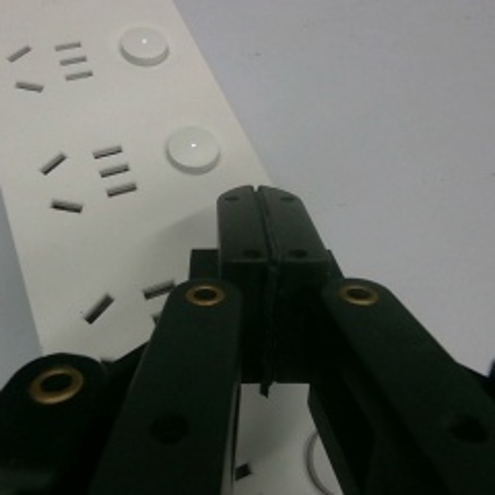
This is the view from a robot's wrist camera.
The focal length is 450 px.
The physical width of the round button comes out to 0.014 meters.
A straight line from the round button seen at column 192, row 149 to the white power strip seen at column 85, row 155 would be 0.028 meters long.
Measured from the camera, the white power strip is 0.117 meters away.
